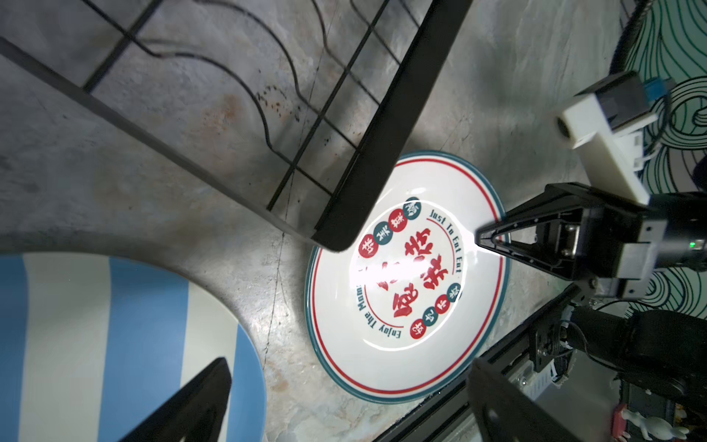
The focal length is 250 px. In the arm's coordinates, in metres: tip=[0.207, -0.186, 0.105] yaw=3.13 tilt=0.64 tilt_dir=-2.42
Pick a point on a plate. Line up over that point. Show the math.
Plate: at (403, 302)
Going straight down, the gripper lands at: (285, 292)
Gap right in the picture ≈ 0.105 m
Gap up in the picture ≈ -0.024 m
Picture right, in the arm's axes = (cos(yaw), sin(yaw)) = (cos(3.13), sin(3.13)) = (-1.000, 0.012)
Picture up, in the arm's axes = (-sin(yaw), cos(yaw)) = (-0.012, -1.000)
Move = gap right · picture right + gap up · picture up = 0.105 · (-1.000, 0.012) + (-0.024) · (-0.012, -1.000) = (-0.105, 0.025) m
Target = tip + move = (0.207, -0.186) + (-0.105, 0.025) = (0.102, -0.161) m
Length of the move = √((-0.105)² + 0.025²) = 0.108 m
Lined up before moving (within 0.02 m)? 0.108 ≥ 0.02, so no
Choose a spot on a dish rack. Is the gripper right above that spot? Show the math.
Dish rack: at (317, 74)
Going straight down, the gripper lands at: (285, 292)
Gap right in the picture ≈ 0.020 m
Gap up in the picture ≈ 0.139 m
Picture right, in the arm's axes = (cos(yaw), sin(yaw)) = (cos(3.13), sin(3.13)) = (-1.000, 0.012)
Picture up, in the arm's axes = (-sin(yaw), cos(yaw)) = (-0.012, -1.000)
Move = gap right · picture right + gap up · picture up = 0.020 · (-1.000, 0.012) + 0.139 · (-0.012, -1.000) = (-0.022, -0.139) m
Target = tip + move = (0.207, -0.186) + (-0.022, -0.139) = (0.185, -0.325) m
Length of the move = √((-0.022)² + (-0.139)²) = 0.141 m
Lined up (within 0.02 m)? 0.141 ≥ 0.02, so no
